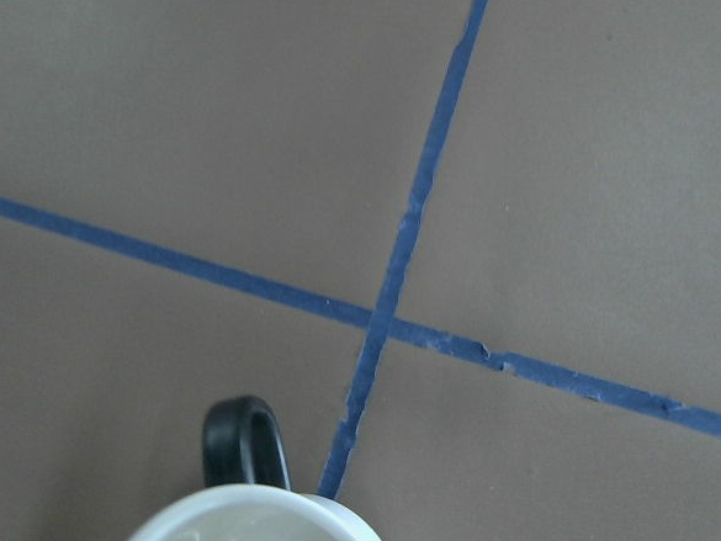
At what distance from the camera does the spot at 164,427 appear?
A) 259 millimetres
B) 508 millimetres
A
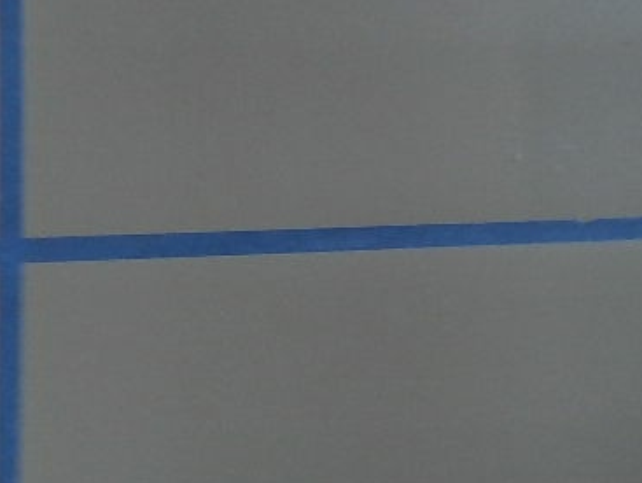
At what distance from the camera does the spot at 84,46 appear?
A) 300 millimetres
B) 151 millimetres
A
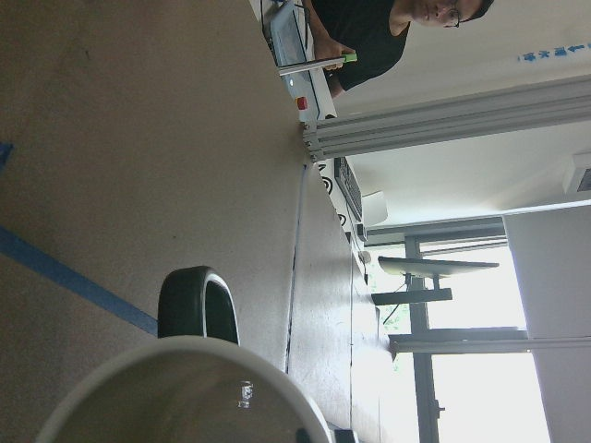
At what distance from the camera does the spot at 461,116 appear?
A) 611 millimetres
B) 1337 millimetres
A
